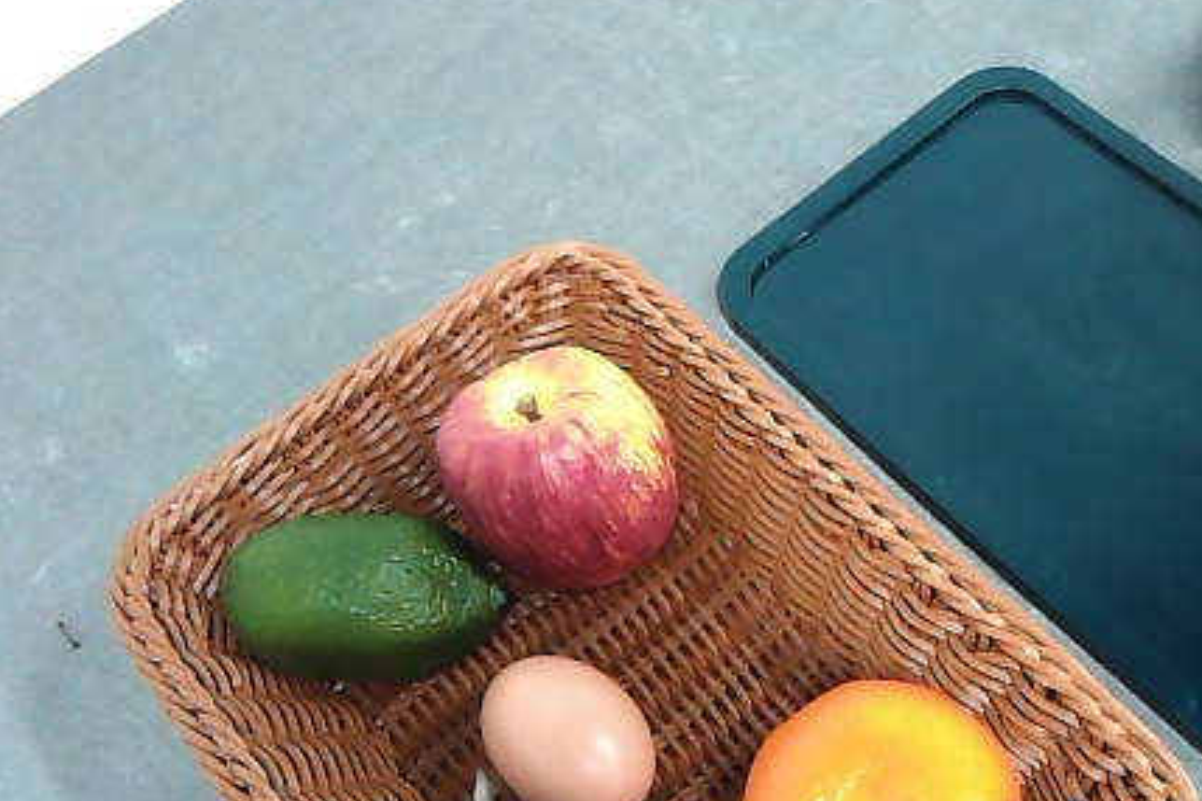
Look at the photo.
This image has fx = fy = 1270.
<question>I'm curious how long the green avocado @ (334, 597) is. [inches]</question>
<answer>roughly 3.3 inches</answer>
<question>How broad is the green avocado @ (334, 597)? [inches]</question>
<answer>roughly 2.0 inches</answer>
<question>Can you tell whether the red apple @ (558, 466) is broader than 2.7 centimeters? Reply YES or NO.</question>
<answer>YES</answer>
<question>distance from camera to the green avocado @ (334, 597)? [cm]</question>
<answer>roughly 38.3 centimeters</answer>
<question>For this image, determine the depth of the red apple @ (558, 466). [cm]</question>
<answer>roughly 37.3 centimeters</answer>
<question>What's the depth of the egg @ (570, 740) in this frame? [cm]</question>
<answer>roughly 36.4 centimeters</answer>
